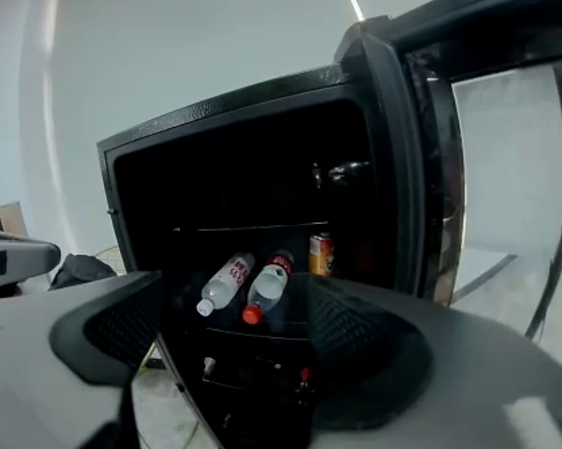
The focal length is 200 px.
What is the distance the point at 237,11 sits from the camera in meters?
0.599

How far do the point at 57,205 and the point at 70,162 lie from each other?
0.265 m

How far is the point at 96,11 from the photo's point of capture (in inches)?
16.81

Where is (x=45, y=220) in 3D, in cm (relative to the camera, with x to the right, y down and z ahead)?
(-121.4, 6.3, 64.9)

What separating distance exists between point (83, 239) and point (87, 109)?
745 mm

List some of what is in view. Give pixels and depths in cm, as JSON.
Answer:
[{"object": "can", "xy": [320, 252], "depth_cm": 49.6}]

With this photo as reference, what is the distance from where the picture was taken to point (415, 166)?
0.118 m

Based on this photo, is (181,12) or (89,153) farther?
(89,153)

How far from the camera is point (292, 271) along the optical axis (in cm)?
58.2

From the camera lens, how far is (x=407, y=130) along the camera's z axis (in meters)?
0.111

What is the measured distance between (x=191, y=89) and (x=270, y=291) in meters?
0.848

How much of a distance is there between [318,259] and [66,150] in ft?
4.259

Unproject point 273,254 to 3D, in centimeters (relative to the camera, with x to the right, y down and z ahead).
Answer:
(-1.9, 8.1, 56.6)

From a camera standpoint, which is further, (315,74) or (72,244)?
(72,244)

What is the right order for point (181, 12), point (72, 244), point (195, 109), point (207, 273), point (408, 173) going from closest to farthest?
point (408, 173)
point (195, 109)
point (207, 273)
point (181, 12)
point (72, 244)

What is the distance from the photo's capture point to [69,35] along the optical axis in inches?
17.12

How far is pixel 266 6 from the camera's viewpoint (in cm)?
60.8

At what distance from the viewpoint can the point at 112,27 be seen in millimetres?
499
